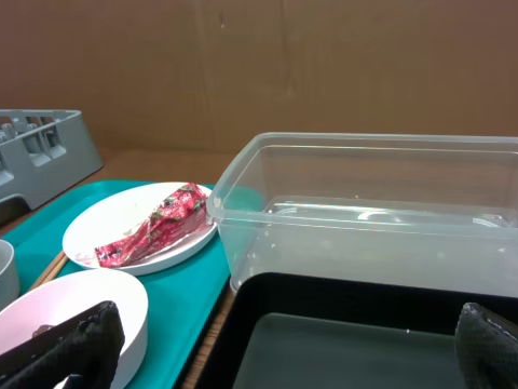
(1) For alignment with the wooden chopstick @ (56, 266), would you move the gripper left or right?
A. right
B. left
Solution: B
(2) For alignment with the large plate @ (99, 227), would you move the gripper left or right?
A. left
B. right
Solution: A
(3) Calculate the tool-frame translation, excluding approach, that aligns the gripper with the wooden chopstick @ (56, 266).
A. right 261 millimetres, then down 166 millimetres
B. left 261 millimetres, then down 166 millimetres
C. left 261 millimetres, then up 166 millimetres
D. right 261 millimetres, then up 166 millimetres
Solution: B
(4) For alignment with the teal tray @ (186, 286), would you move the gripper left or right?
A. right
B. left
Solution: B
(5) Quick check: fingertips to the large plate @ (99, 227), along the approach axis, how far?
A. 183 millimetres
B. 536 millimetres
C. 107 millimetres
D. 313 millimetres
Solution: D
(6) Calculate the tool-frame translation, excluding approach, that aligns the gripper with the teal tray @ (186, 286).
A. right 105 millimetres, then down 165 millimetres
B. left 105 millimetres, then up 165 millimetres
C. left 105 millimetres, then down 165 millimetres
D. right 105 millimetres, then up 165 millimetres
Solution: C
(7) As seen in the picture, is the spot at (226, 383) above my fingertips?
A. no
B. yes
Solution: A
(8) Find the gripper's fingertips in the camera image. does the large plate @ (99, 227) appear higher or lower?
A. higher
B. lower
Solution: A
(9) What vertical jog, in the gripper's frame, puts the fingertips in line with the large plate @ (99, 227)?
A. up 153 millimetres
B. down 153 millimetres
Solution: B
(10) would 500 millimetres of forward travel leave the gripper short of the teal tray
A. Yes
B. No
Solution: B
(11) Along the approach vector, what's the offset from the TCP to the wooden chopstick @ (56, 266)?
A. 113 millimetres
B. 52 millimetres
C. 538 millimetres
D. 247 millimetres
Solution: D
